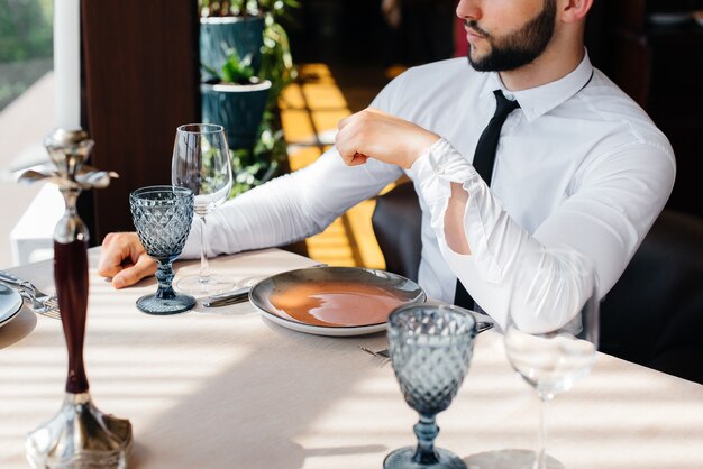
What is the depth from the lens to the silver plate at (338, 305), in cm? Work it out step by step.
Opposite edges: (249, 300), (425, 300)
Physical size across the view ≈ 26.9 cm
Apparent size = 425 - 249 = 176 px
Focal length ≈ 960 px
Depth = focal length · physical size / apparent size = 960 · 26.9 / 176 = 146.7 cm
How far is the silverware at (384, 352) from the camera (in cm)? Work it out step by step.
Opposite edges: (369, 354), (493, 326)
Physical size across the view ≈ 17.2 cm
Apparent size = √((493 - 369)² + (354 - 326)²) = 127 px
Depth = focal length · physical size / apparent size = 960 · 17.2 / 127 = 130.0 cm
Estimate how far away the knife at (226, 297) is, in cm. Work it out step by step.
Opposite edges: (201, 305), (249, 291)
Physical size across the view ≈ 7.7 cm
Apparent size = √((249 - 201)² + (305 - 291)²) = 50 px
Depth = focal length · physical size / apparent size = 960 · 7.7 / 50 = 147.8 cm
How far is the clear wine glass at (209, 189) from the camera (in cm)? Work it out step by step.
Opposite edges: (201, 123), (205, 295)
Physical size across the view ≈ 26.8 cm
Apparent size = √((205 - 201)² + (295 - 123)²) = 172 px
Depth = focal length · physical size / apparent size = 960 · 26.8 / 172 = 149.6 cm
